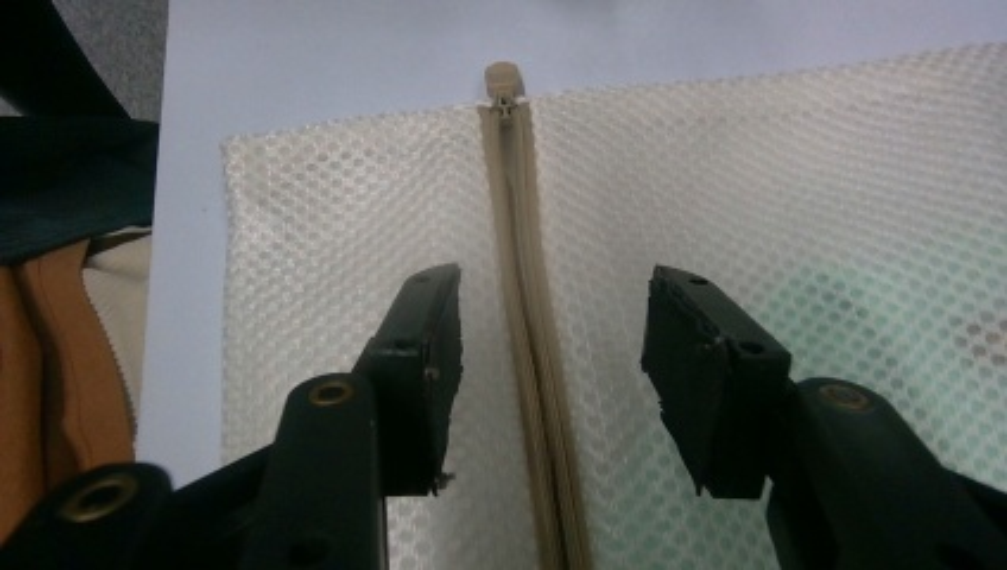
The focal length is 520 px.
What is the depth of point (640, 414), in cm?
12.9
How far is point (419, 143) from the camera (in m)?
0.155
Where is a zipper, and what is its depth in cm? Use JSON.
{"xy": [509, 146], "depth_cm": 15.4}
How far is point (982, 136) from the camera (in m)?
0.152
